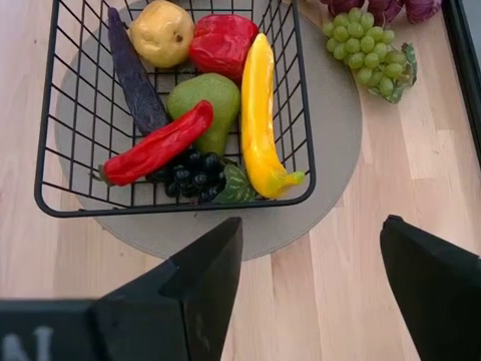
range to the banana from gripper tips	249mm.
the dark aubergine sideways distance from gripper	169mm left.
the green pear left or right of hand	Left.
Cam-frame TCP up/down to face the yellow-orange fruit	Up.
the long red pepper horizontal side vs hand	Left.
remaining stroke from the gripper tips to the yellow-orange fruit	299mm.
required lateral move for the yellow-orange fruit	Left.
